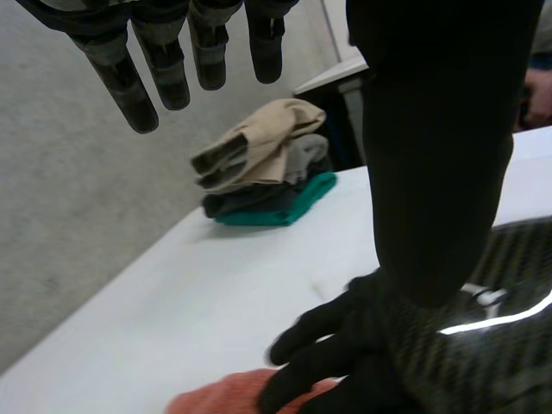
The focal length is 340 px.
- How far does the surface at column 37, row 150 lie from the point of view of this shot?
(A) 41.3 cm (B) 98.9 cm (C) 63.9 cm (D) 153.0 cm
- (C)
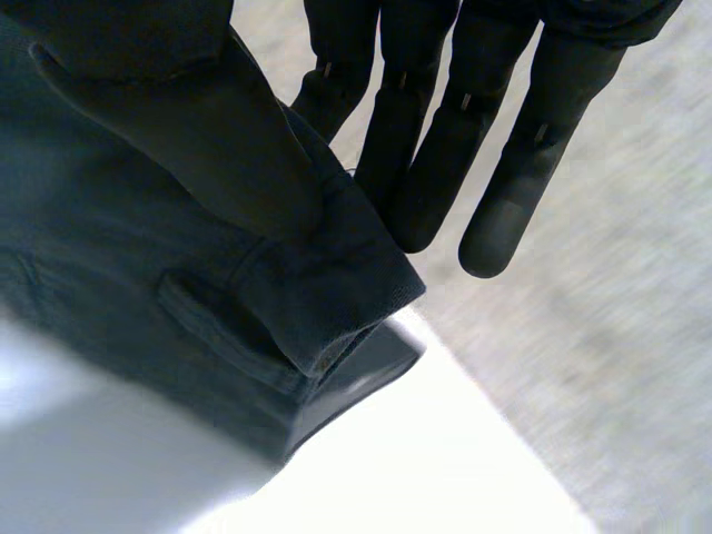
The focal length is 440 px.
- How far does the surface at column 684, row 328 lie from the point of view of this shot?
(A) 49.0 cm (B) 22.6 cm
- (A)
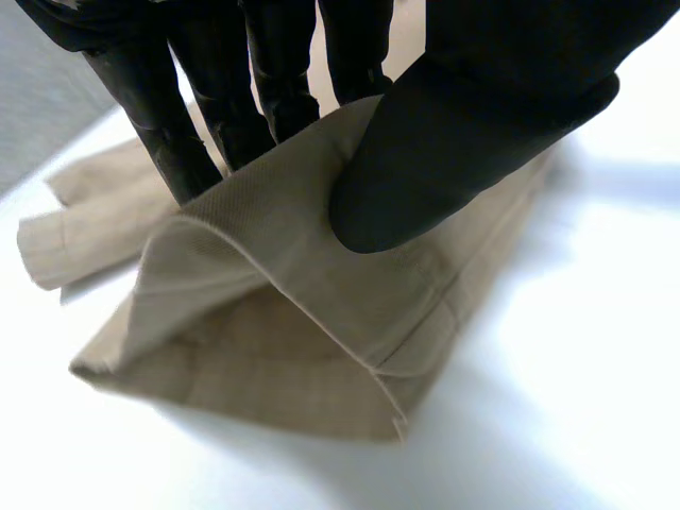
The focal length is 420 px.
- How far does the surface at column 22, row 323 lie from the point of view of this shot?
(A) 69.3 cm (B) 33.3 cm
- (B)
